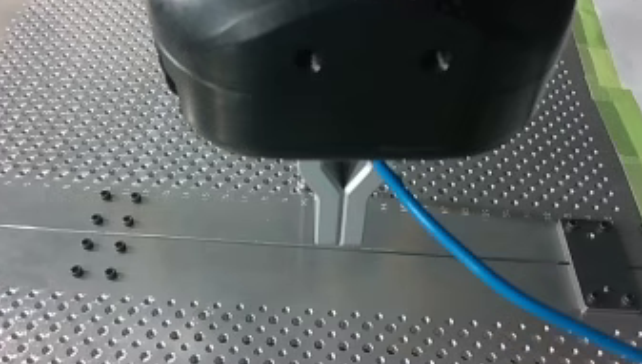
Please report the distance between the lens and point (349,271). Give it in millimetres. A rough figure will do. Number only.
Answer:
525
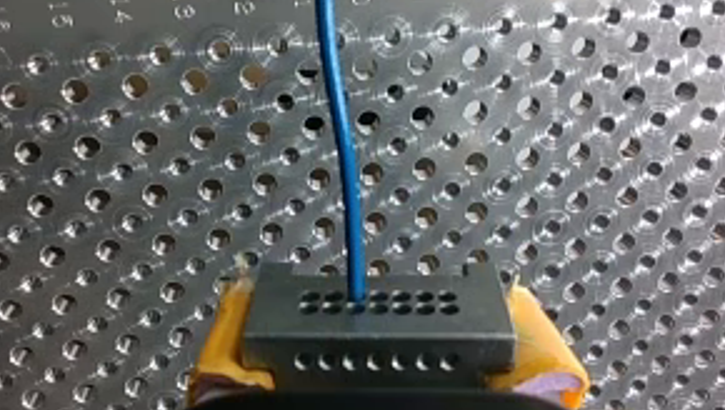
Please report the distance between the lens and point (576,228). Give it in millimetres. A rough figure will do. Number only.
Answer:
300
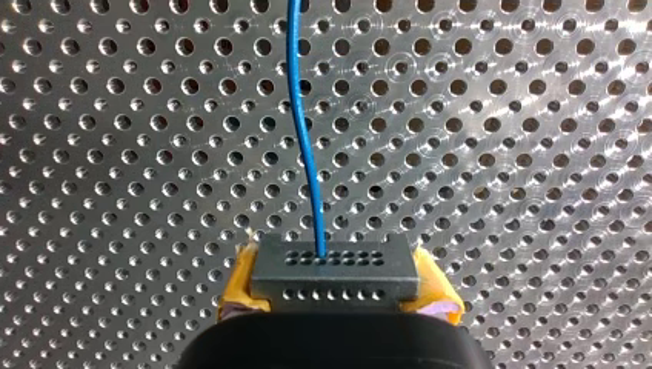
Please report the distance between the lens and the black connector at (334,269). Give it in millimetres. A rough figure will do. Number only.
Answer:
113
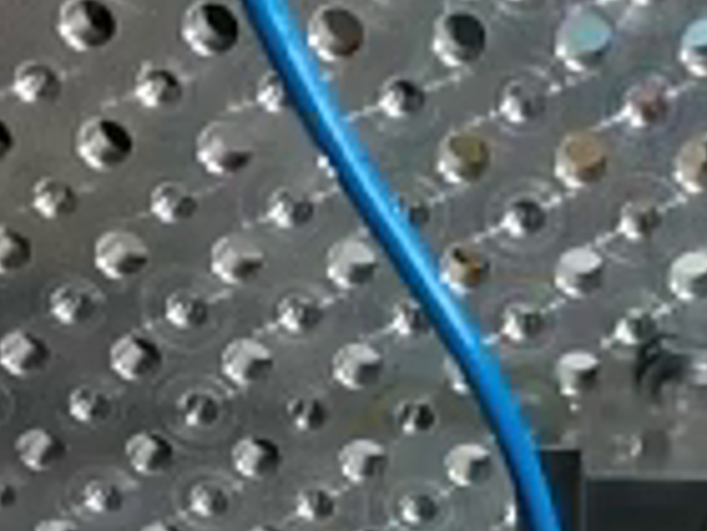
Please report the distance between the lens and point (285,230). Give it in millimetres. A rough figure will do. Number only.
Answer:
272
